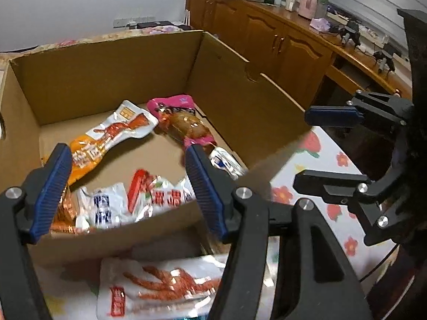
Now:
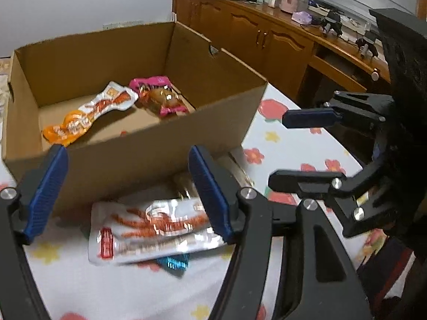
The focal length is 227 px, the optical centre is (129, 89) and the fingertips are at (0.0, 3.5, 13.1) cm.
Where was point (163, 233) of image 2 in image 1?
[183, 295]
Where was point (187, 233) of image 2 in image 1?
[208, 295]
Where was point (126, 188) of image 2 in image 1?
[142, 242]
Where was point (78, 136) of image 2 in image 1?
[85, 171]
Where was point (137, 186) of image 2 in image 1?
[154, 238]
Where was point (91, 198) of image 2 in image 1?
[100, 251]
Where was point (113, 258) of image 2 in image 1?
[124, 317]
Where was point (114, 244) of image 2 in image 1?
[126, 303]
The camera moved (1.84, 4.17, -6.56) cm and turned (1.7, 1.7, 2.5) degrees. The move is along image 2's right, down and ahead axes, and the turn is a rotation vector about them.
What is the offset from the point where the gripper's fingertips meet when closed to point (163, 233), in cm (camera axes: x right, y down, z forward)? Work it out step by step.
In image 1: (183, 295)
Lens distortion: too large to triangulate
Depth by eye: about 19.9 cm
Right of the camera: about 3.5 cm
Down from the camera: about 14.9 cm
Offset = (right, down, depth) - fingertips = (3.5, 14.9, 19.9) - (0.0, 3.5, 13.1) = (3.5, 11.4, 6.8) cm
Between the fingers? no
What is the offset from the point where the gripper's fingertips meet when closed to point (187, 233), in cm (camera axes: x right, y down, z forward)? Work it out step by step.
In image 1: (208, 295)
Lens distortion: too large to triangulate
Depth by eye: about 19.6 cm
Right of the camera: about 6.0 cm
Down from the camera: about 15.1 cm
Offset = (right, down, depth) - fingertips = (6.0, 15.1, 19.6) - (0.0, 3.5, 13.1) = (6.0, 11.6, 6.5) cm
Between the fingers? no
